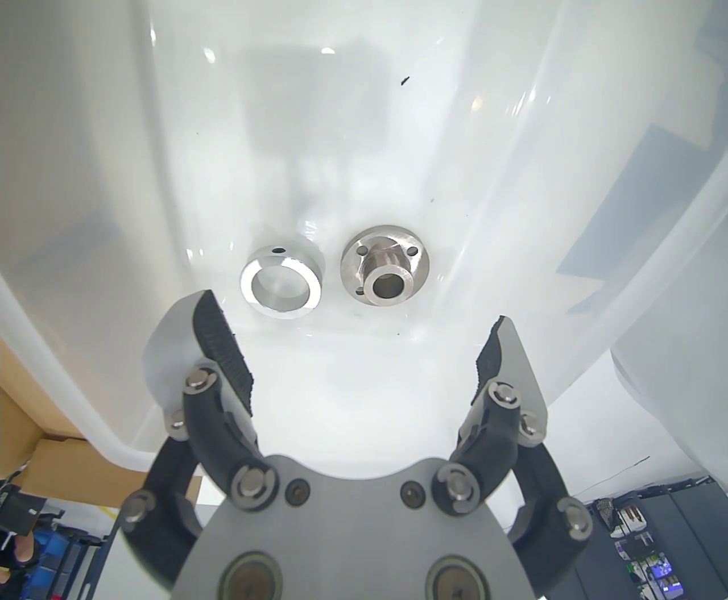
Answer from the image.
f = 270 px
Operator: Along the viewing direction, how far away is the spot at pixel (309,339)?
Robot: The camera is 21.8cm from the spot at pixel (309,339).
Operator: Let me know the depth of the spot at pixel (445,207).
Robot: Estimated at 15.7cm.
Operator: For this image, determine the depth of the spot at pixel (121,198).
Robot: About 14.4cm.
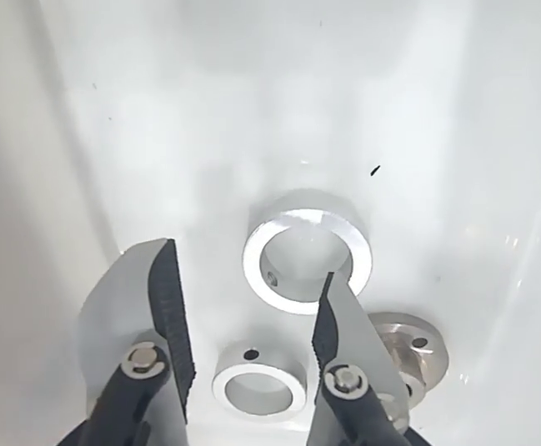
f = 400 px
Operator: Along the viewing direction, how far away is the spot at pixel (187,19)?
Robot: The camera is 13.4cm from the spot at pixel (187,19).
Operator: Let me know the depth of the spot at pixel (474,147).
Robot: Estimated at 14.5cm.
Operator: For this image, determine the depth of the spot at pixel (278,123).
Robot: About 14.7cm.
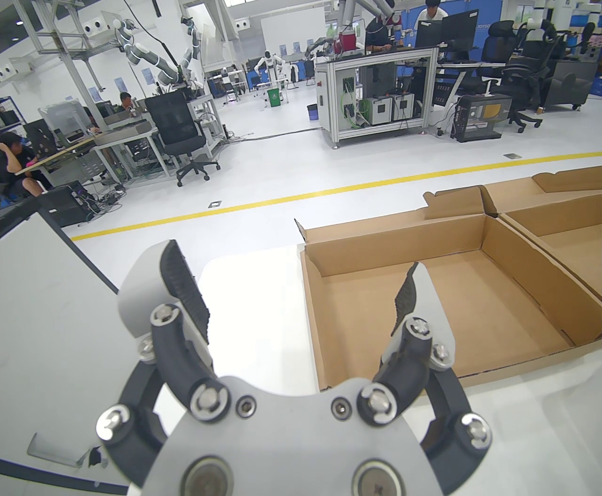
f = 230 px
Operator: Along the viewing direction, how far away is the spot at pixel (425,30)?
Robot: The camera is 250.6cm from the spot at pixel (425,30).
Operator: Let me know the depth of the spot at pixel (386,158).
Robot: Estimated at 239.0cm.
Operator: For this image, determine the depth of the spot at pixel (324,87).
Robot: About 263.6cm.
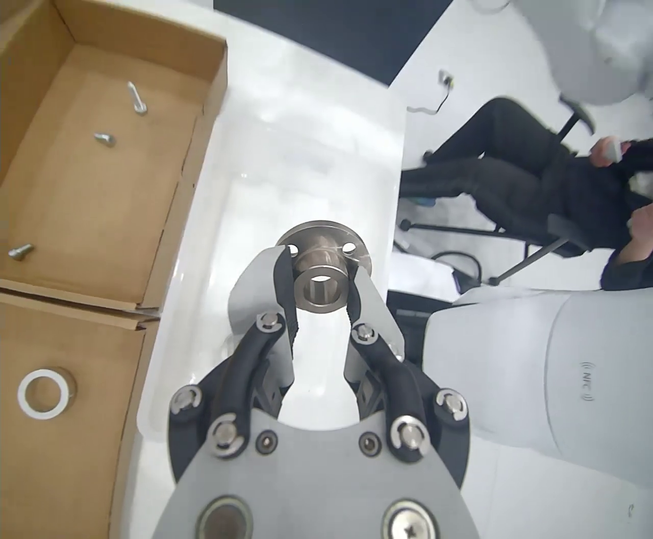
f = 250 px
Operator: Along the viewing direction, how far away is the spot at pixel (300,92)?
Robot: The camera is 36.9cm from the spot at pixel (300,92).
Operator: Let me know the depth of the spot at pixel (375,339).
Robot: Estimated at 8.9cm.
Operator: For this image, determine the depth of the spot at pixel (385,255).
Robot: About 37.7cm.
